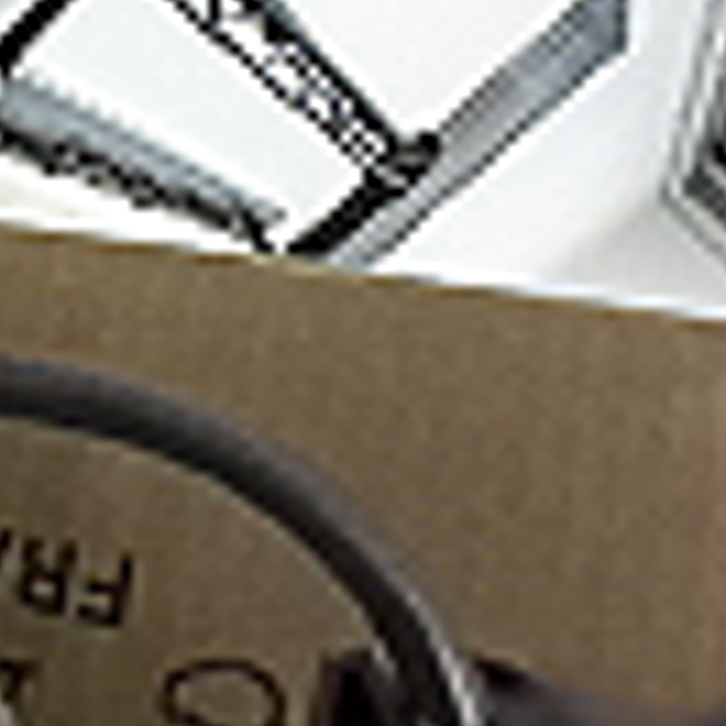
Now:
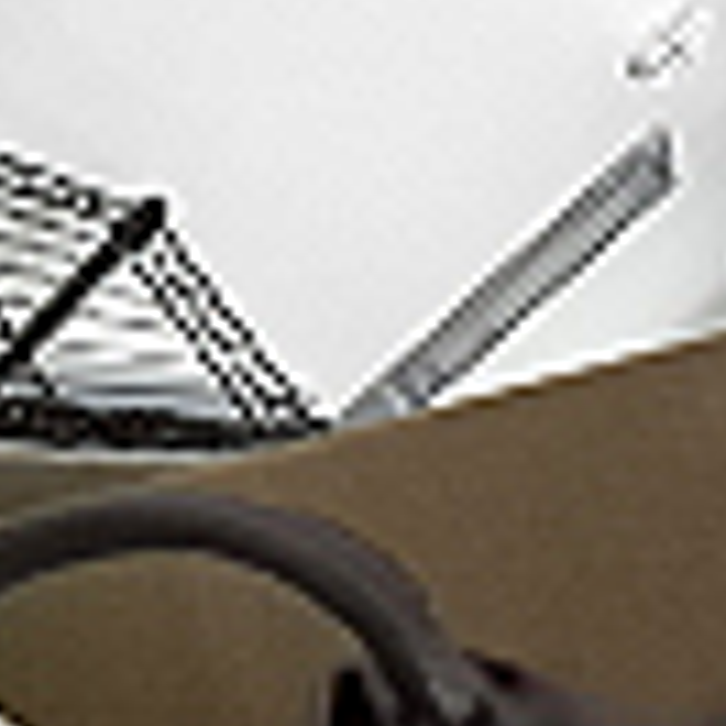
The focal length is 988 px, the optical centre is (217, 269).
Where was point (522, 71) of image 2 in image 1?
out of view
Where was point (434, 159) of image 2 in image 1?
out of view
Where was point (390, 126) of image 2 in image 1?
out of view
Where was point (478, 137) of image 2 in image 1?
out of view
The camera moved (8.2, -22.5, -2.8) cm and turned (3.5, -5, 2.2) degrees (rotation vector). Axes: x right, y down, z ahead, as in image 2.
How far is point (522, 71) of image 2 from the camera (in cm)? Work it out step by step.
Match in image 1: out of view, so can't triangulate
Estimated depth ~ 122.7 cm
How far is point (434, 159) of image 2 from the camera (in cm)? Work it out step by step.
Match in image 1: out of view, so can't triangulate
Estimated depth ~ 127.6 cm
